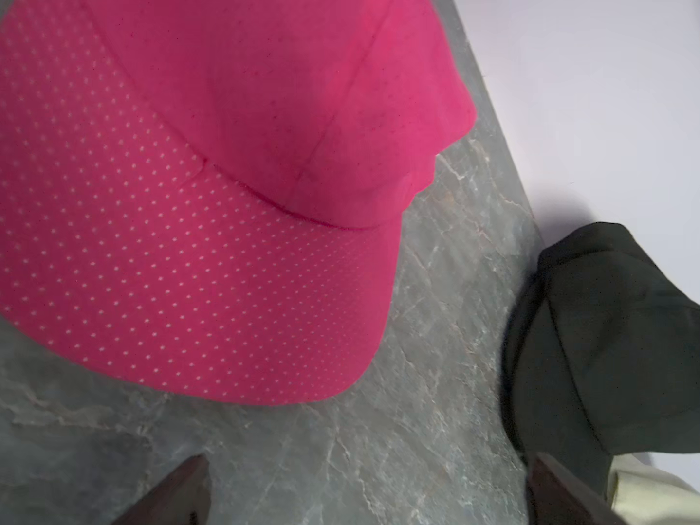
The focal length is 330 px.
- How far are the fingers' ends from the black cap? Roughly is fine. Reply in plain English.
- Distance from the fingertips to the black cap: 10 in.
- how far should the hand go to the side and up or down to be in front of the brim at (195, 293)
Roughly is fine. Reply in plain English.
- For a straight-on approach to the brim at (195, 293), shift the end effector 2 in left and 1 in up.
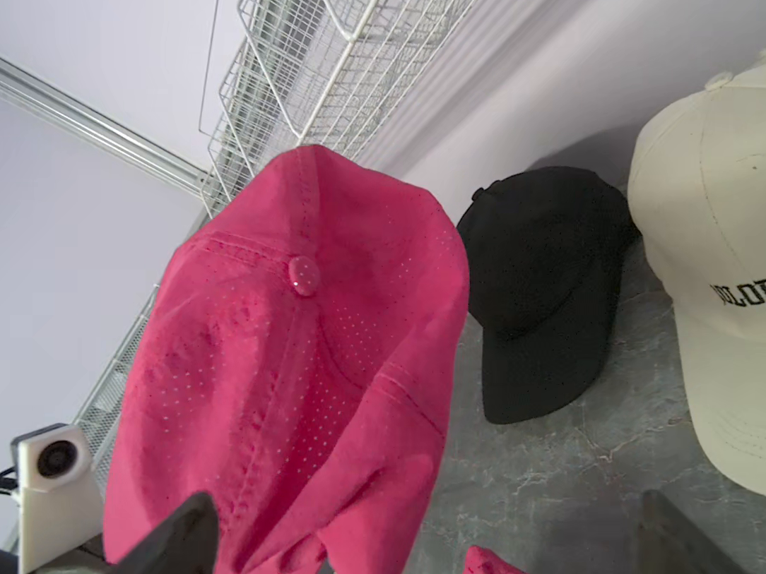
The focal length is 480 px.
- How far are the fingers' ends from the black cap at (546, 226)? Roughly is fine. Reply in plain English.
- Distance from the fingertips to the black cap: 14 in.
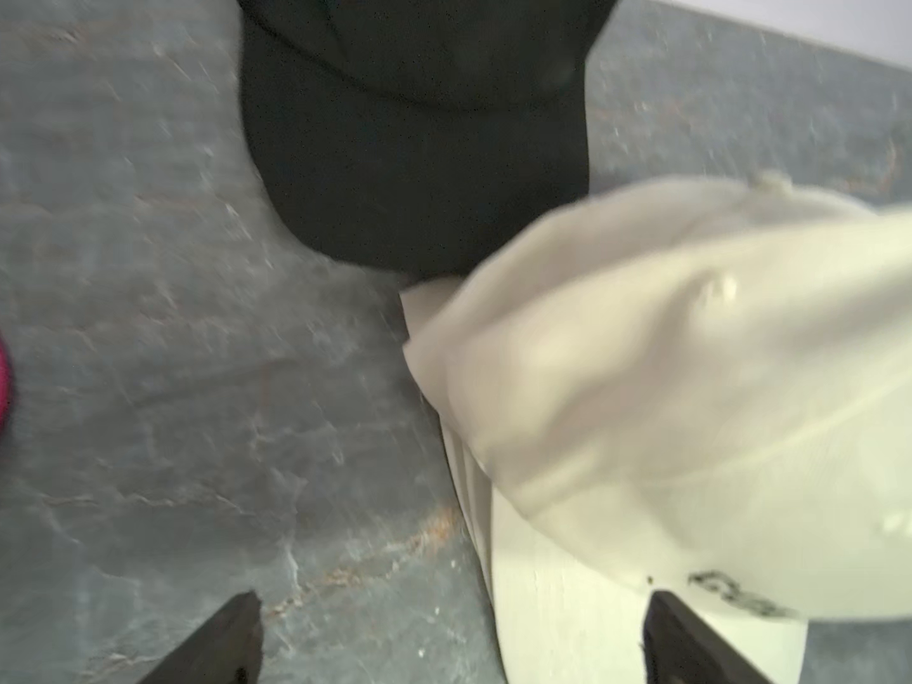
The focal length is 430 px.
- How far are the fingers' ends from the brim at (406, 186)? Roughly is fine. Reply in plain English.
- Distance from the fingertips to the brim at (406, 186): 7 in.
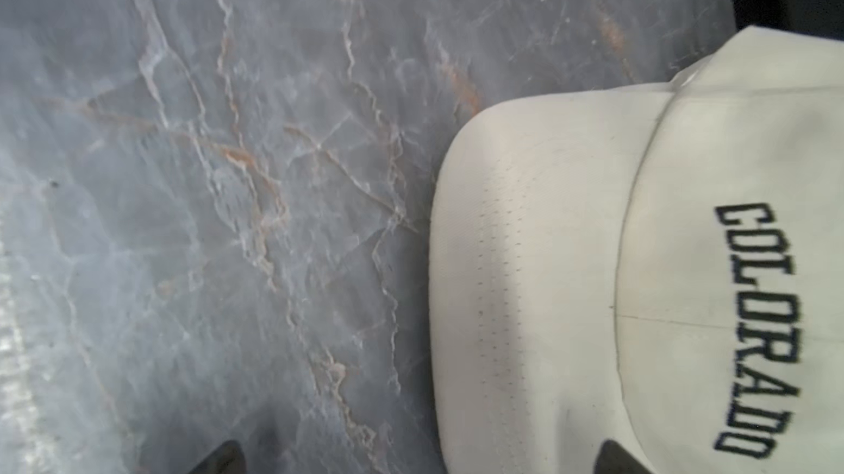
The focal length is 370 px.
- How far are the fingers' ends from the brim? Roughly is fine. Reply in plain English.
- Distance from the fingertips to the brim: 4 in.
